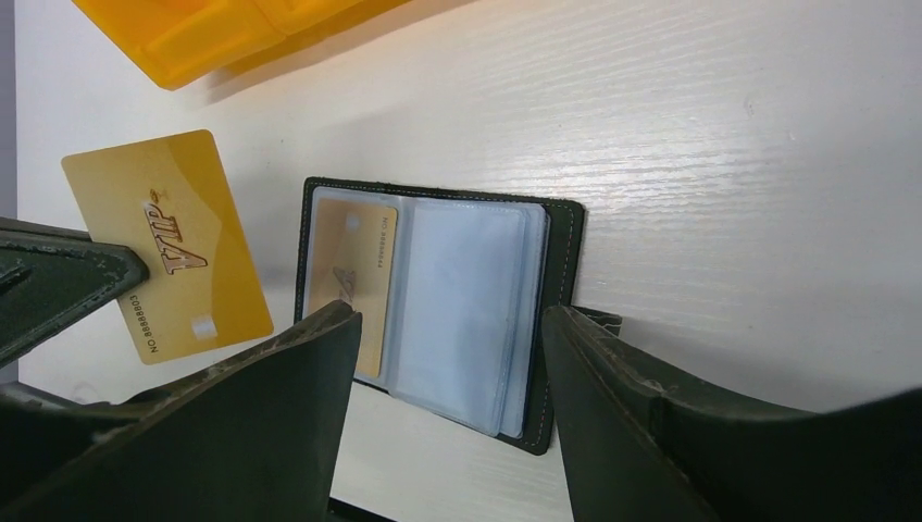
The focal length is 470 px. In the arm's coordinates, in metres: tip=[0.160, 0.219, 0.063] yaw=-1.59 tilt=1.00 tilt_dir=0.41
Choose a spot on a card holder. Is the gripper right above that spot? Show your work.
Card holder: pixel (482, 249)
Spot straight below the gripper: (520, 303)
Gap right in the image: about -0.018 m
Gap up in the image: about 0.023 m
Image right, in the arm's axes = (cos(yaw), sin(yaw)) = (cos(-1.59), sin(-1.59)) = (-0.019, -1.000)
Image up, in the arm's axes = (-sin(yaw), cos(yaw)) = (1.000, -0.019)
Move = gap right * image right + gap up * image up = -0.018 * (-0.019, -1.000) + 0.023 * (1.000, -0.019) = (0.023, 0.018) m
New position = tip + move = (0.160, 0.219) + (0.023, 0.018) = (0.183, 0.237) m
Length of the move = sqrt(0.023^2 + 0.018^2) = 0.029 m
Lined up (within 0.02 m)? 0.029 >= 0.02, so no
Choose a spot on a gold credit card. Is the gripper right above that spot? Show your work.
Gold credit card: pixel (151, 190)
Spot straight below the gripper: (520, 303)
Gap right in the image: about -0.113 m
Gap up in the image: about 0.043 m
Image right, in the arm's axes = (cos(yaw), sin(yaw)) = (cos(-1.59), sin(-1.59)) = (-0.019, -1.000)
Image up, in the arm's axes = (-sin(yaw), cos(yaw)) = (1.000, -0.019)
Move = gap right * image right + gap up * image up = -0.113 * (-0.019, -1.000) + 0.043 * (1.000, -0.019) = (0.045, 0.112) m
New position = tip + move = (0.160, 0.219) + (0.045, 0.112) = (0.205, 0.331) m
Length of the move = sqrt(0.045^2 + 0.112^2) = 0.121 m
Lined up (within 0.02 m)? 0.121 >= 0.02, so no
